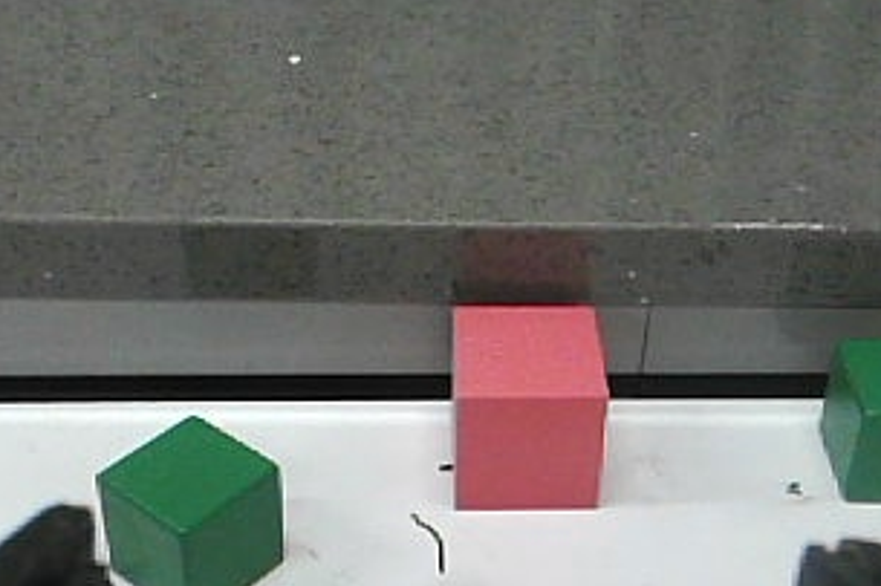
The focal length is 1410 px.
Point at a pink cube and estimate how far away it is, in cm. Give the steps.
Location: (527, 362)
Edges: (530, 307), (530, 506)
Apparent span = 506 - 307 = 199 px
True span ≈ 8.1 cm
Depth = focal length · true span / apparent span = 1410 · 8.1 / 199 = 57.4 cm
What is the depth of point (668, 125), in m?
0.653
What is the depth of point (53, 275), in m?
0.590
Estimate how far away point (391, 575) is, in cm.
54.5
